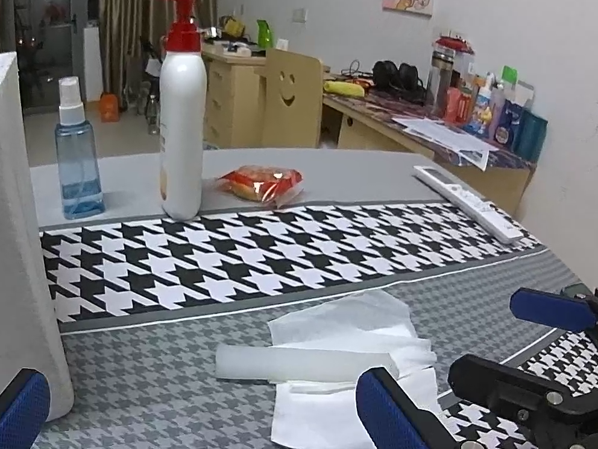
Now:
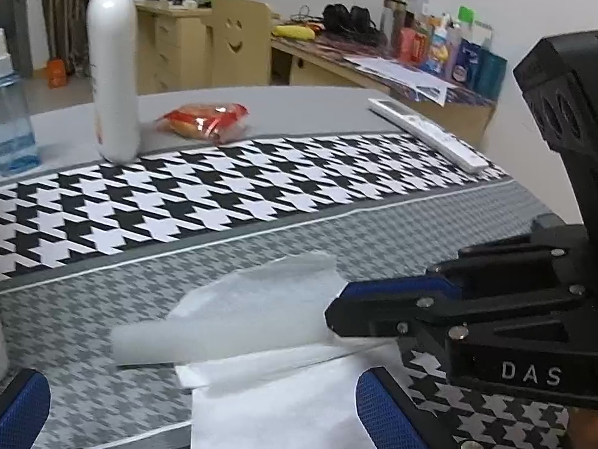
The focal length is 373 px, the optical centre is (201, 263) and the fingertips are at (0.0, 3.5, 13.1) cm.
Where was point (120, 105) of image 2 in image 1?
[186, 165]
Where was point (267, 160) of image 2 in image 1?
[318, 228]
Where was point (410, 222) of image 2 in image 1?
[446, 294]
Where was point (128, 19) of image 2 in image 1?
[199, 83]
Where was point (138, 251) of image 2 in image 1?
[197, 309]
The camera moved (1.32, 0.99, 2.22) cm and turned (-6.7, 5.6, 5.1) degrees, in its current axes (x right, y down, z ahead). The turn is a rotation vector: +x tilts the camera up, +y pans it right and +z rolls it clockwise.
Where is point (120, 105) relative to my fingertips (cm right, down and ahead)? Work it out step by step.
Same point in image 1: (186, 165)
Lens distortion: too large to triangulate
Depth ≈ 26.6 cm
Right of the camera ≈ -6.3 cm
Down from the camera ≈ -12.2 cm
From the fingertips = (right, down, depth) − fingertips = (-6.3, -12.2, 26.6) − (0.0, 3.5, 13.1) = (-6.3, -15.7, 13.5) cm
Between the fingers? no
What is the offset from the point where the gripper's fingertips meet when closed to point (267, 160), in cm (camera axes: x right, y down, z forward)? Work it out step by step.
Same point in image 1: (318, 228)
Lens distortion: too large to triangulate
Depth ≈ 31.5 cm
Right of the camera ≈ 5.8 cm
Down from the camera ≈ -9.0 cm
From the fingertips = (right, down, depth) − fingertips = (5.8, -9.0, 31.5) − (0.0, 3.5, 13.1) = (5.8, -12.5, 18.4) cm
Between the fingers? no
